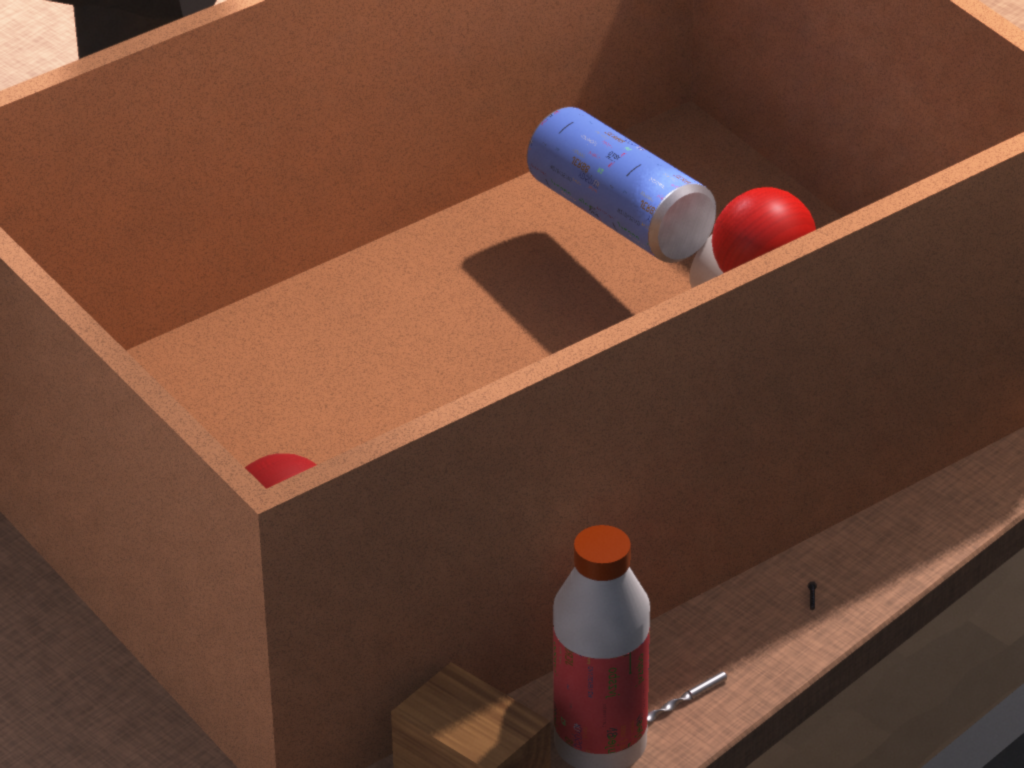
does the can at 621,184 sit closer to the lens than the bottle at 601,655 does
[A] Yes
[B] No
B
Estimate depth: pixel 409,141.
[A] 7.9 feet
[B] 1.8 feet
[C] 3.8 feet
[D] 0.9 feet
A
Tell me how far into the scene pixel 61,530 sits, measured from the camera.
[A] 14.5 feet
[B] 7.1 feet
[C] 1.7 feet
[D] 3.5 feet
B
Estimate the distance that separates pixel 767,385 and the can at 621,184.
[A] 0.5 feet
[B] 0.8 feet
B
